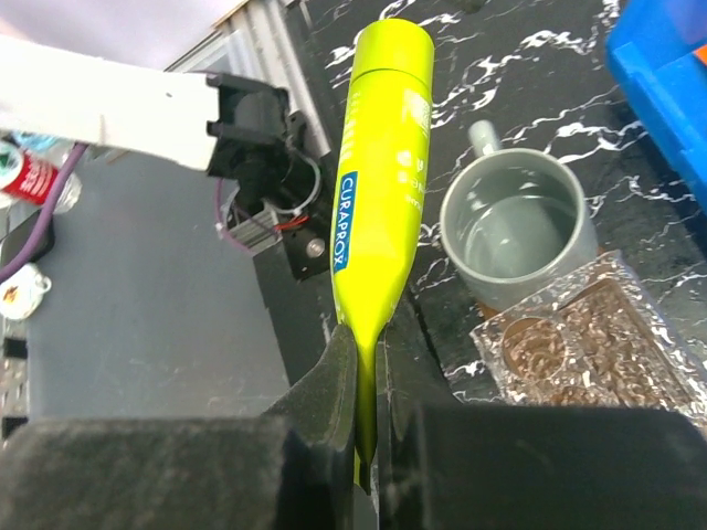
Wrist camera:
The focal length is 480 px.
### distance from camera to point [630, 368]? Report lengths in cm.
24.9 centimeters

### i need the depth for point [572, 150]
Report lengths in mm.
404 millimeters

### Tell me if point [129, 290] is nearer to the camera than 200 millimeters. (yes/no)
No

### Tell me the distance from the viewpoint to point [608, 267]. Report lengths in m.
0.265 meters

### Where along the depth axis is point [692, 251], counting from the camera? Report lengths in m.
0.342 meters

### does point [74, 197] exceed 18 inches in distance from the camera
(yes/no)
Yes

